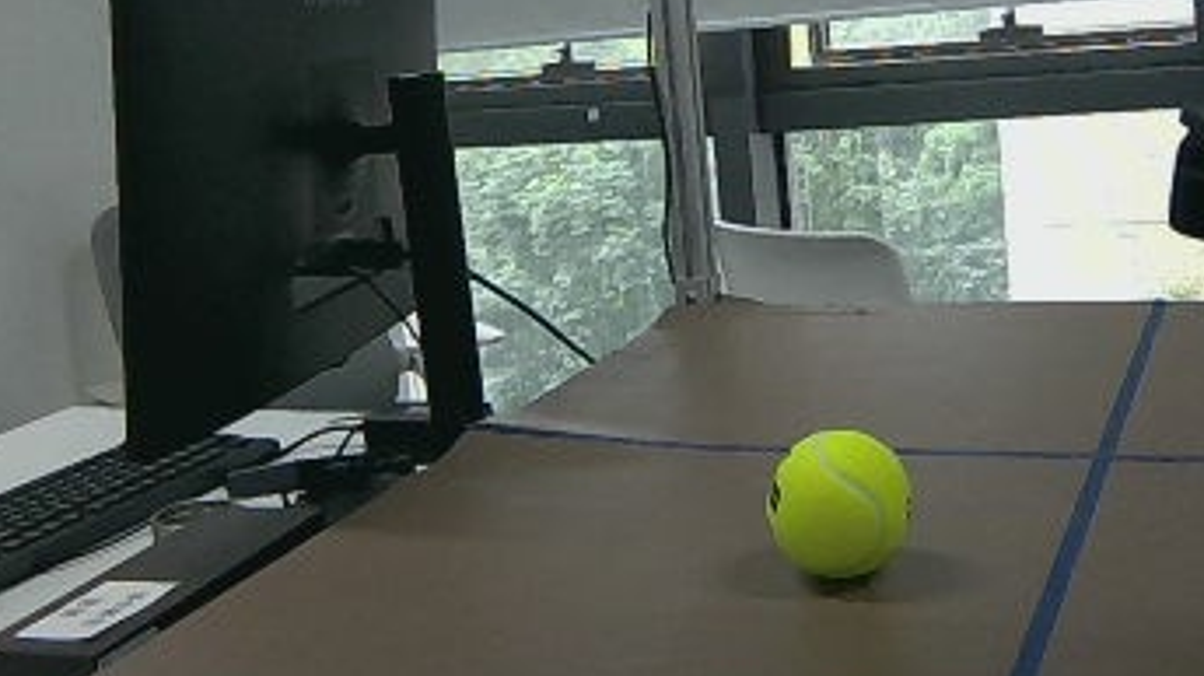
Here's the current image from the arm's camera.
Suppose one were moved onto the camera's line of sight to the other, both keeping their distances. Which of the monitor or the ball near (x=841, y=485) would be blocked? The monitor.
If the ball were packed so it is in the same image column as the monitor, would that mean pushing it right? No.
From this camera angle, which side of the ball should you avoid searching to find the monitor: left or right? Right.
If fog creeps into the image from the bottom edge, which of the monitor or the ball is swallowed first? The ball.
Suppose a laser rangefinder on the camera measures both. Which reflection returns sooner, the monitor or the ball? The ball.
